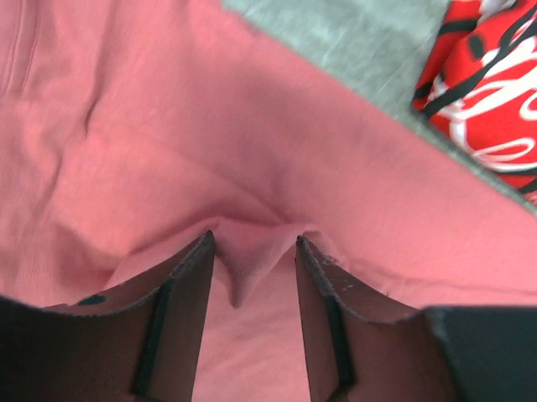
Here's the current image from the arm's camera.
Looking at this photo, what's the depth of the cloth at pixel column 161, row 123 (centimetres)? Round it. 17cm.
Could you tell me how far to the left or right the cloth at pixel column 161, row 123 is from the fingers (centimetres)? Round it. Left: 5cm.
